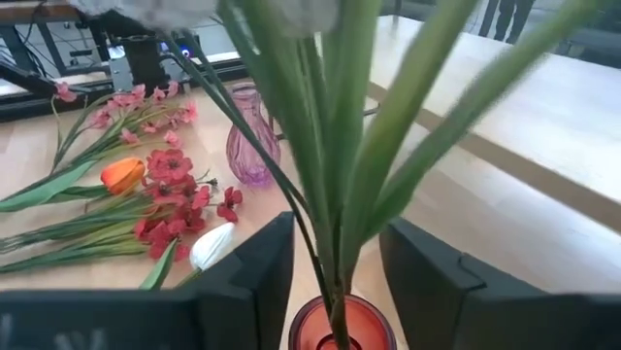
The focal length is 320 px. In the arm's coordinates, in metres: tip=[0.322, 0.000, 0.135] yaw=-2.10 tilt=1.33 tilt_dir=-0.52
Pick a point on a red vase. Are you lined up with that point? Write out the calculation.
Red vase: pixel (372, 335)
Spot straight below the gripper: (339, 226)
Gap right in the picture ≈ 0.014 m
Gap up in the picture ≈ -0.012 m
Picture right, in the arm's axes = (cos(yaw), sin(yaw)) = (cos(-2.10), sin(-2.10)) = (-0.505, -0.863)
Picture up, in the arm's axes = (-sin(yaw), cos(yaw)) = (0.863, -0.505)
Move = gap right × picture right + gap up × picture up = 0.014 × (-0.505, -0.863) + (-0.012) × (0.863, -0.505) = (-0.017, -0.006) m
Goal = tip + move = (0.322, 0.000) + (-0.017, -0.006) = (0.305, -0.006) m
Length of the move = √((-0.017)² + (-0.006)²) = 0.018 m
Lined up (within 0.02 m)? 0.018 < 0.02, so yes
